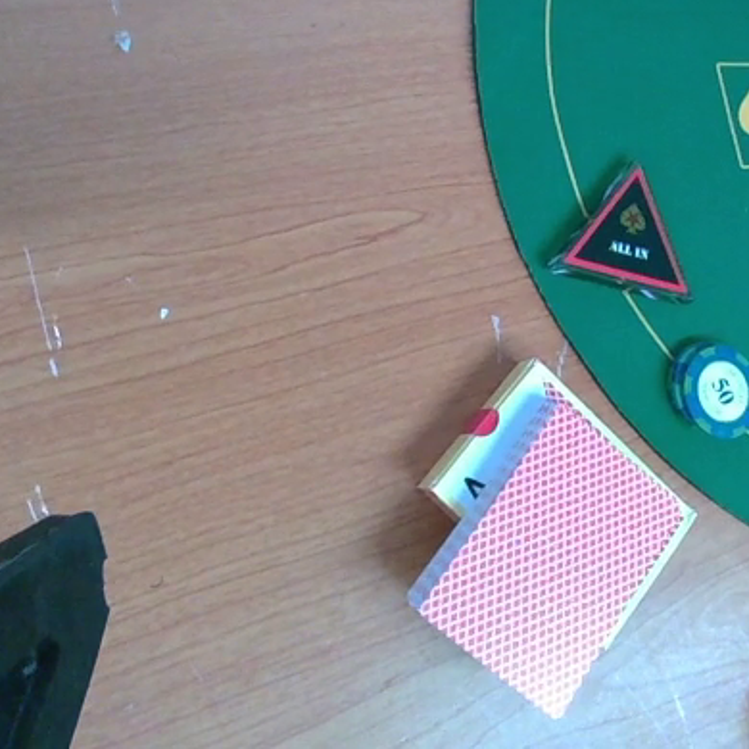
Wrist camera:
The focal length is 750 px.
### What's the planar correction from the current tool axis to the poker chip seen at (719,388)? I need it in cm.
Move 11.5cm to the right and 10.2cm down.

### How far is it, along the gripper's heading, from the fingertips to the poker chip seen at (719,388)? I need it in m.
0.204m in the pointing direction.

